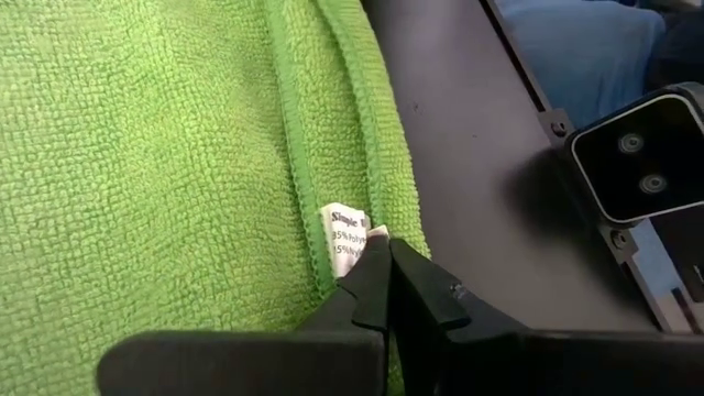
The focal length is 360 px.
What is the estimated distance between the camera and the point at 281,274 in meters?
0.102

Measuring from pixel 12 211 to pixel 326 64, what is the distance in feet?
0.302

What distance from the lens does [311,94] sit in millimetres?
112

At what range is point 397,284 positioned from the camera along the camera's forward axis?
0.290 ft

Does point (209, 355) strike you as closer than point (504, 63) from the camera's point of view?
Yes

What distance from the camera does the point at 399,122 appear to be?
11.6 cm

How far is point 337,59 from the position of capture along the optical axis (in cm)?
11.7

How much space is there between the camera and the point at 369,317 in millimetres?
63

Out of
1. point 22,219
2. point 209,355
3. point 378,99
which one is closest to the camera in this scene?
point 209,355

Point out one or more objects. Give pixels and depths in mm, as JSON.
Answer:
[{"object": "small white tag", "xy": [351, 244], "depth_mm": 101}]

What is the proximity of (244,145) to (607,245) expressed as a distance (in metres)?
0.144

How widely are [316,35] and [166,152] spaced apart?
0.195ft

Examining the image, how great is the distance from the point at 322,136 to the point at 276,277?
0.044 m

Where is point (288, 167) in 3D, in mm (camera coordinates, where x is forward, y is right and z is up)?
(113, -21, 11)

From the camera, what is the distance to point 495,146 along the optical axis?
0.130 meters

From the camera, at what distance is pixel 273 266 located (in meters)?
0.101

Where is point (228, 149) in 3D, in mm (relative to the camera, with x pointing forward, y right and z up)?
(103, -37, 15)

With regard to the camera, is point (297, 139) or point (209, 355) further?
point (297, 139)
